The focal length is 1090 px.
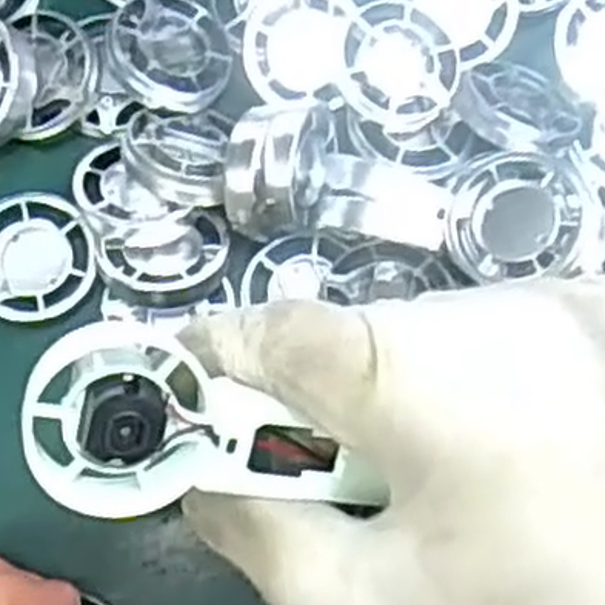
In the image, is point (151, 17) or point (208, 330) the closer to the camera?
point (208, 330)

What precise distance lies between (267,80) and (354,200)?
0.175ft

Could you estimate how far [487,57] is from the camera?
1.126 ft

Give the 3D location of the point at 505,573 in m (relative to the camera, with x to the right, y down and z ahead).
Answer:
(0.038, 0.051, 0.206)

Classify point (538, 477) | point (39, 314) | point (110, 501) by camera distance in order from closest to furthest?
point (538, 477) → point (110, 501) → point (39, 314)

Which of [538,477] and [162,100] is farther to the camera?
[162,100]

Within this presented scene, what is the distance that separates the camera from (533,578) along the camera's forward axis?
0.20 metres

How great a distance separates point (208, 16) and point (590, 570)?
0.21m

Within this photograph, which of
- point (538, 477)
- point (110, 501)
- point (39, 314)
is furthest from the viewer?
point (39, 314)

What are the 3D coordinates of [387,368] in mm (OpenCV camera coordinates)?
(16, 13, 209)

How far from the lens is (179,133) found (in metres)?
0.33

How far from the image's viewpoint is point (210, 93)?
33.8 cm

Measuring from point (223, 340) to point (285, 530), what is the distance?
0.04m

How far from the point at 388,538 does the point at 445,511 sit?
15 mm

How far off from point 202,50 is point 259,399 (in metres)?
0.15

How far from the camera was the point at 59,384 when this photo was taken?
222mm

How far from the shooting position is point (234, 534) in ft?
0.77

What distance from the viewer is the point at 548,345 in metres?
0.22

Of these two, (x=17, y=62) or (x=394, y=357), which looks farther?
(x=17, y=62)

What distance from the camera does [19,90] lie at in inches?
12.85

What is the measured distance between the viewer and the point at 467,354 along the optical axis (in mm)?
213

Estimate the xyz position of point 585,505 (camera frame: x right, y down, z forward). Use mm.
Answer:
(53, 38, 204)
